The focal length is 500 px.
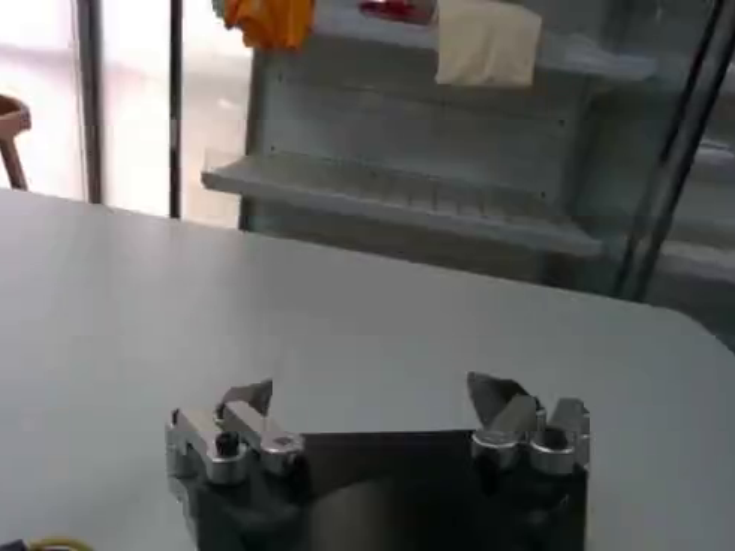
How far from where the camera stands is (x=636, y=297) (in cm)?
100.6

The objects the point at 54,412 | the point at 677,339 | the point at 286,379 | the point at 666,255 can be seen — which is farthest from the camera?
the point at 666,255

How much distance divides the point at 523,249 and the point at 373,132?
54.7cm

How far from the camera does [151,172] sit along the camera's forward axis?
1814 mm

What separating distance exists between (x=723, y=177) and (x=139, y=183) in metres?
1.875

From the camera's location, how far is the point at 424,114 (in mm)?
1392

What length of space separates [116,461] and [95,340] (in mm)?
123

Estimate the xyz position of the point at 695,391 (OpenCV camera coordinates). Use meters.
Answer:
(0.258, 0.091, 0.387)

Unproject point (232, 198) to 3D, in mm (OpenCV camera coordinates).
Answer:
(-477, -272, 1753)

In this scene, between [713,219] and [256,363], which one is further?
[713,219]

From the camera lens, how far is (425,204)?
3.809ft

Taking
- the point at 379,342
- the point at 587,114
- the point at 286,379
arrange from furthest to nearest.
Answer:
the point at 587,114 > the point at 379,342 > the point at 286,379

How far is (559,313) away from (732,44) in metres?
0.706

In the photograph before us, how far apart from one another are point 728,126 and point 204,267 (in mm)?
1413

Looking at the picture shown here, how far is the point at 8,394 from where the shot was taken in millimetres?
269

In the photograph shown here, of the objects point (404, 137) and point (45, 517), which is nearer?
point (45, 517)

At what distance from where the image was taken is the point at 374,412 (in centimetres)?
30.5

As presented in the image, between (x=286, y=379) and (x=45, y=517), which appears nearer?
(x=45, y=517)

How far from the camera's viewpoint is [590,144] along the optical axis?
4.405 feet

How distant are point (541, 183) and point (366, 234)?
1.712 ft

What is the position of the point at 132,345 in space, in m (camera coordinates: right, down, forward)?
(-0.160, 0.047, 0.333)

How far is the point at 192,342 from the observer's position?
34.8 centimetres

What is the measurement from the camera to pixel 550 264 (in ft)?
4.731
